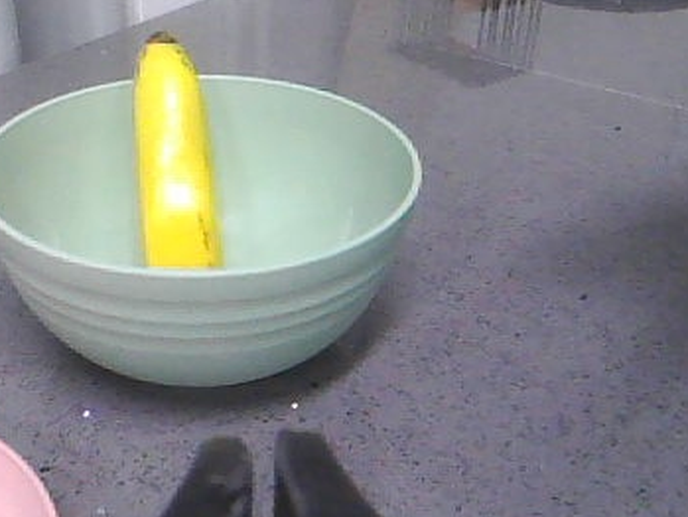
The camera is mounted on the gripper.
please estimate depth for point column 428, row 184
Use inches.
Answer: Around 24.7 in.
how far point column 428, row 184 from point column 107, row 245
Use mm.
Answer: Around 225 mm.
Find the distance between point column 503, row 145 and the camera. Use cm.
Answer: Around 68.3 cm.
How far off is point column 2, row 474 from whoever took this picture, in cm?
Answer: Around 35.2 cm.
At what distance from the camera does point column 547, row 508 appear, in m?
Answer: Around 0.393 m.
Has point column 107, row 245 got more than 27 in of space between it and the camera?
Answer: No.
